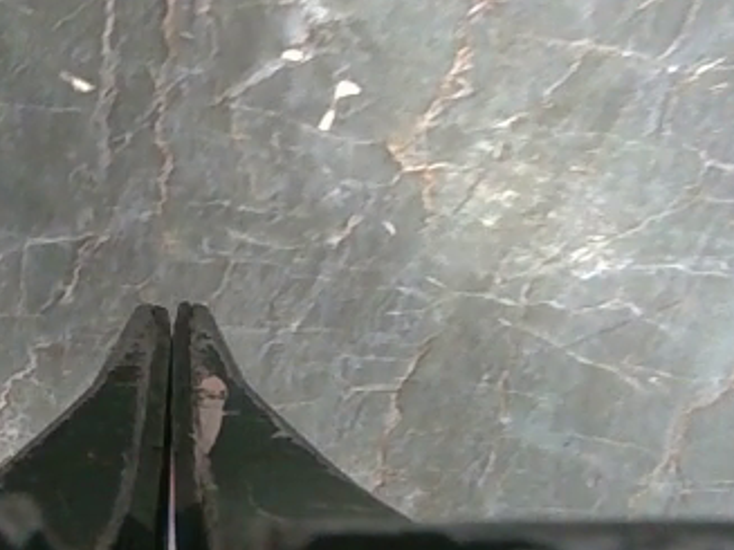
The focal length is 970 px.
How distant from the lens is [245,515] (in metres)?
0.073

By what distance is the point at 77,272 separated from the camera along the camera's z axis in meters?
0.167

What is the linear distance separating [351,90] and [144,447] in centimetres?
8.5

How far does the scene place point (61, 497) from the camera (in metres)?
0.075

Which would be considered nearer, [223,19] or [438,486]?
[223,19]

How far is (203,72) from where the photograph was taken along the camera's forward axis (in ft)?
0.503

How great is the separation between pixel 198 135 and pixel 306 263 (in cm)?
3.0

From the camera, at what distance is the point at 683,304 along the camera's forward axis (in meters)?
0.181

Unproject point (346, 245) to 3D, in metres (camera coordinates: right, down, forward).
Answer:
(-0.004, -0.005, 0.170)

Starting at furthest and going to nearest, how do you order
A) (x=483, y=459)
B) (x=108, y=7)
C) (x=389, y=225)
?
(x=483, y=459) → (x=389, y=225) → (x=108, y=7)

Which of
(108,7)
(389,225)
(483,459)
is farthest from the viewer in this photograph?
(483,459)

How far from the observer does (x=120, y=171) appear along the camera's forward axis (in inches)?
6.27

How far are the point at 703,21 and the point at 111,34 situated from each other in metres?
0.092

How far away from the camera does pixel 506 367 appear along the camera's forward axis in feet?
0.601

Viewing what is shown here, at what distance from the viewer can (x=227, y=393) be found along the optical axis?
10.4 cm

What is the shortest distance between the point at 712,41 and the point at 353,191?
6.0 centimetres

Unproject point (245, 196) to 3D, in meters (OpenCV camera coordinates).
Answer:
(-0.021, -0.013, 0.164)

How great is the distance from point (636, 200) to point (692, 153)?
0.45 inches

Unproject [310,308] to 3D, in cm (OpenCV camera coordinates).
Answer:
(-1.1, 0.6, 17.4)

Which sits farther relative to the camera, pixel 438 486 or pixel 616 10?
pixel 438 486

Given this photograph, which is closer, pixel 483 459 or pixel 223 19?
pixel 223 19

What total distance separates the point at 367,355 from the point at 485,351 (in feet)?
0.069

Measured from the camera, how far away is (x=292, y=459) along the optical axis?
8.8cm
